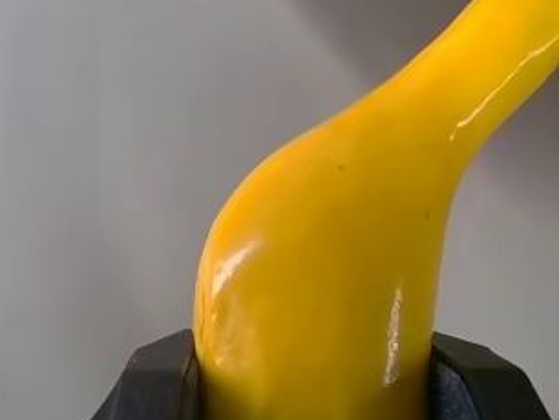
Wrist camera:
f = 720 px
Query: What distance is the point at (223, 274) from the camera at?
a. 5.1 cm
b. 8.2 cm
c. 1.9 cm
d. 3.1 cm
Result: b. 8.2 cm
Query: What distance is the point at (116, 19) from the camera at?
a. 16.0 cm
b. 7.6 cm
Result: a. 16.0 cm
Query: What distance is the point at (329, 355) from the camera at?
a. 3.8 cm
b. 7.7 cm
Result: b. 7.7 cm
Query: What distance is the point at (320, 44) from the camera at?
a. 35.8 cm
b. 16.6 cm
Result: b. 16.6 cm
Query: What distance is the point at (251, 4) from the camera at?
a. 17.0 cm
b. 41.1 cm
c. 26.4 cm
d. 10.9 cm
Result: a. 17.0 cm
